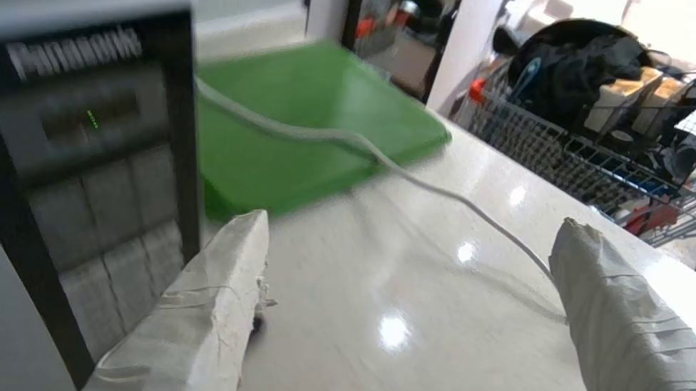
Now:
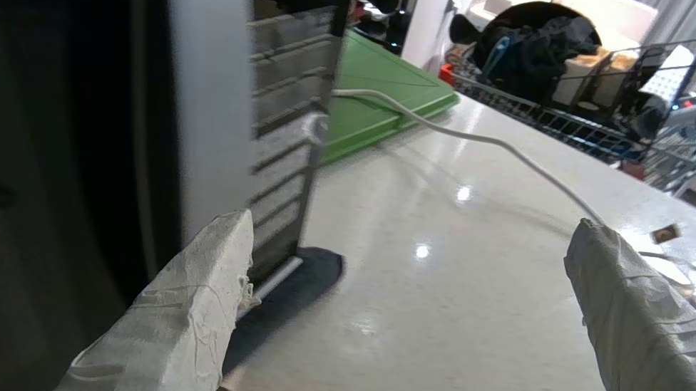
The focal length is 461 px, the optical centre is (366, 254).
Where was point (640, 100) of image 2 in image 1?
[678, 135]
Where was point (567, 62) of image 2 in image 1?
[602, 88]
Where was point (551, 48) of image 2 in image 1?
[586, 73]
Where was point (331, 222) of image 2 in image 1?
[269, 275]
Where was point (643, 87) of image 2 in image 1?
[678, 124]
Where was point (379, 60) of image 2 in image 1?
[373, 92]
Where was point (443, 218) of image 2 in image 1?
[387, 276]
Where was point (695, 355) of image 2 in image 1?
on the gripper
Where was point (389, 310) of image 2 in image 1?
[296, 374]
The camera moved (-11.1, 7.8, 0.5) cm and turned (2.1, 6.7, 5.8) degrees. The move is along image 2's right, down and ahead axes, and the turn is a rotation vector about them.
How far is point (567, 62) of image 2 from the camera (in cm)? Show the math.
Same point in image 1: (602, 88)
Lens distortion: small
Without the rotation = (602, 88) rotated by (-2.1, -6.7, -5.8) degrees = (519, 95)
Disparity in x = 519 − 567 = -48 px
Pixels from centre = 519 − 366 = 153 px
Depth = (focal length × move right − pixels from centre × move ahead) / disparity = (461 × (-11.1) − 153 × 0.5) / (-48) = (-5117.1 − 76.5) / (-48) = -5193.6 / (-48) = 108.2 cm
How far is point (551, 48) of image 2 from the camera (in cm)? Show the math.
Same point in image 1: (586, 73)
Lens distortion: small
Without the rotation = (586, 73) rotated by (-2.1, -6.7, -5.8) degrees = (504, 82)
Disparity in x = 504 − 551 = -47 px
Pixels from centre = 504 − 366 = 138 px
Depth = (focal length × move right − pixels from centre × move ahead) / disparity = (461 × (-11.1) − 138 × 0.5) / (-47) = (-5117.1 − 69) / (-47) = -5186.1 / (-47) = 110.3 cm
